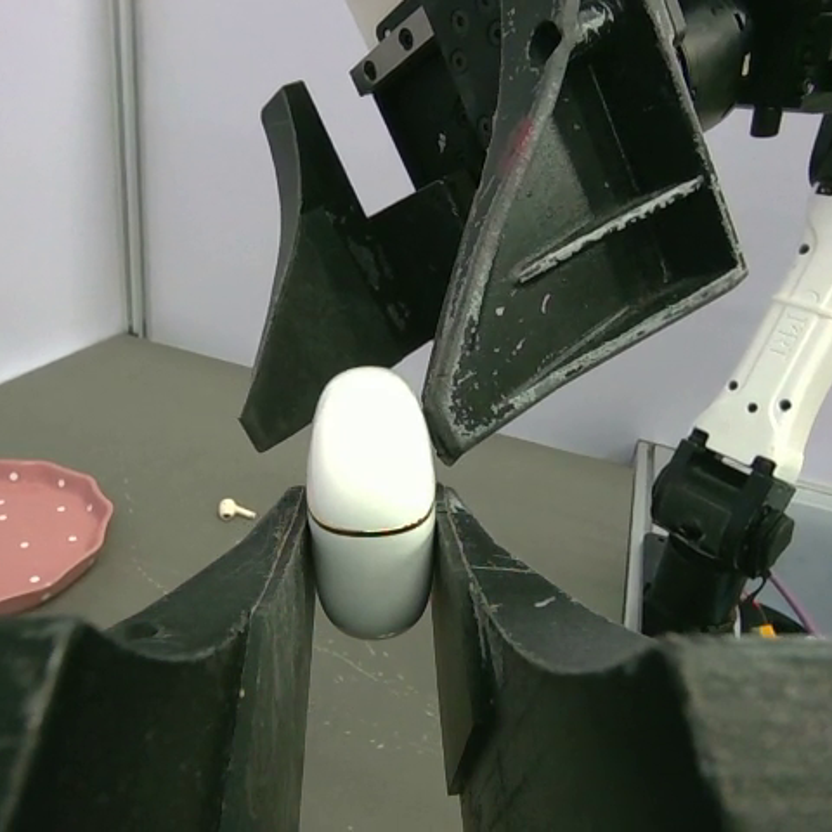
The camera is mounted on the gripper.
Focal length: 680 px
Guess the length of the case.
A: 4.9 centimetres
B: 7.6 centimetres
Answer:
A
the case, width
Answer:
2.1 centimetres
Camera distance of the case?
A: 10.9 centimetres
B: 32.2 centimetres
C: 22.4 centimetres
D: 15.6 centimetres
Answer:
A
